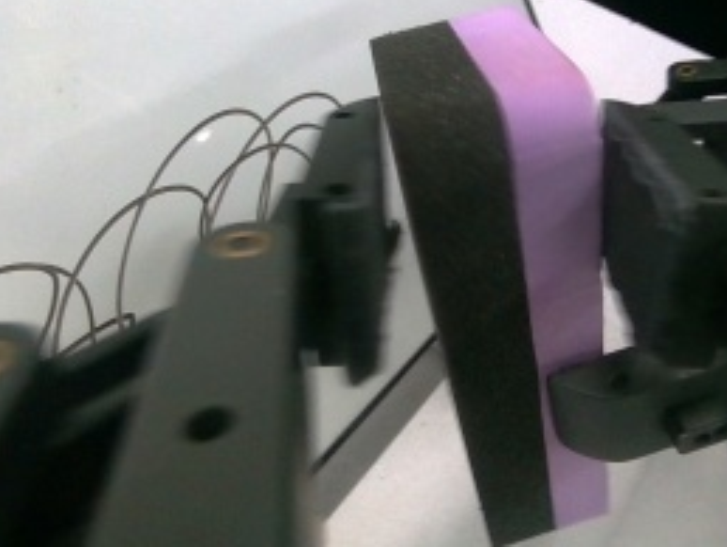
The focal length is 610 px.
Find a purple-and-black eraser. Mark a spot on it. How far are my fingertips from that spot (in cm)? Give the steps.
Where the fingertips would meet: at (480, 182), depth ≈ 10.8 cm
Purple-and-black eraser: at (488, 102), depth ≈ 8.8 cm
Ahead = object depth − fingertip depth = 8.8 − 10.8 = -2.0 cm
Right of the fingertips ≈ 0.0 cm
Down from the fingertips ≈ -1.1 cm
Distance = √(ahead² + right² + down²) = √((-2.0)² + 0.0² + (-1.1)²) = 2.3 cm
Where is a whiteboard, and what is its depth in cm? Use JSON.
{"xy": [94, 4], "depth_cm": 14.7}
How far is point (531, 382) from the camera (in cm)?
10.7
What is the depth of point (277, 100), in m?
0.182
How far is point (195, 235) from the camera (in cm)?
16.4
